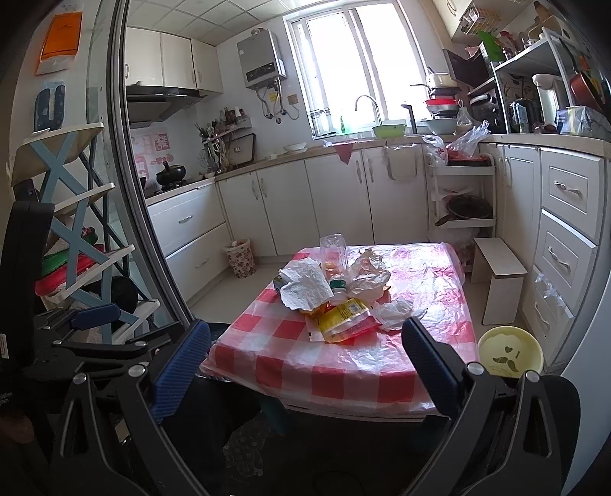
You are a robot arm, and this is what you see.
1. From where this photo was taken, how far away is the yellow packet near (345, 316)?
About 440mm.
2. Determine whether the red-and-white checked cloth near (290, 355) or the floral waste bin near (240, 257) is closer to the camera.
The red-and-white checked cloth.
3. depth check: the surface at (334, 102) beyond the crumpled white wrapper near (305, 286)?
Yes.
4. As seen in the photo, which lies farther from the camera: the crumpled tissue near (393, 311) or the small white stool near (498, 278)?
The small white stool.
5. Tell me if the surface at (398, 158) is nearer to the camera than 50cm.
No.
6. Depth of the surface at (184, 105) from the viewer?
About 1526mm.
